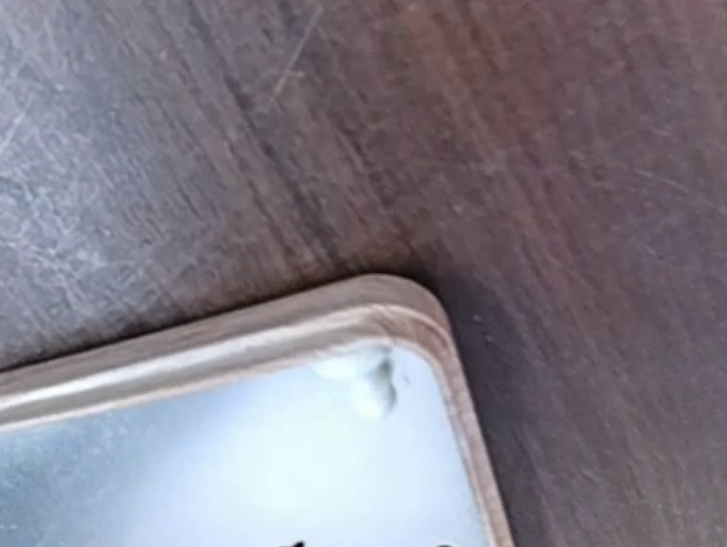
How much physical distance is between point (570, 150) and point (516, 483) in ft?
0.250

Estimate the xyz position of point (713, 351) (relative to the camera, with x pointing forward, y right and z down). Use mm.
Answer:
(135, 73, 18)

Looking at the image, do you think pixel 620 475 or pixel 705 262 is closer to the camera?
pixel 705 262

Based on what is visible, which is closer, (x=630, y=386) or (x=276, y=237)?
(x=276, y=237)

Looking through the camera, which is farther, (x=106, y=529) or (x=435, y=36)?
(x=106, y=529)

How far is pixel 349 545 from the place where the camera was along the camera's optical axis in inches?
6.02

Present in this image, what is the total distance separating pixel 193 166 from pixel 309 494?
7.4 cm

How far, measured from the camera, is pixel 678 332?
0.434ft

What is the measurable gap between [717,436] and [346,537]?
8.8 cm

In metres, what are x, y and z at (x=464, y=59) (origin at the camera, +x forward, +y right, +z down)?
(0.104, 0.016, -0.033)

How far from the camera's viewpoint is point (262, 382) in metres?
0.128

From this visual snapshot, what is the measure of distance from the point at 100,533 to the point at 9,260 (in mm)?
71

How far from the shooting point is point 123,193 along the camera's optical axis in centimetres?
11.1

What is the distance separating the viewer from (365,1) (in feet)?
0.322

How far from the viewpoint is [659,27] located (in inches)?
4.03

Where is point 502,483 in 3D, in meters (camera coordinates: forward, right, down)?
(0.148, 0.030, 0.046)

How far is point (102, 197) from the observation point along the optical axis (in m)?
0.111

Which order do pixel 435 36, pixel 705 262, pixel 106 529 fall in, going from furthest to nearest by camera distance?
1. pixel 106 529
2. pixel 705 262
3. pixel 435 36

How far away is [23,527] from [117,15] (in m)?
0.121

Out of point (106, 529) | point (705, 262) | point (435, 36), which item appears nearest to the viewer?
point (435, 36)

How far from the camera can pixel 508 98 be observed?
107 millimetres

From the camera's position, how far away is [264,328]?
0.373ft

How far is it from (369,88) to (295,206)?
2.3cm
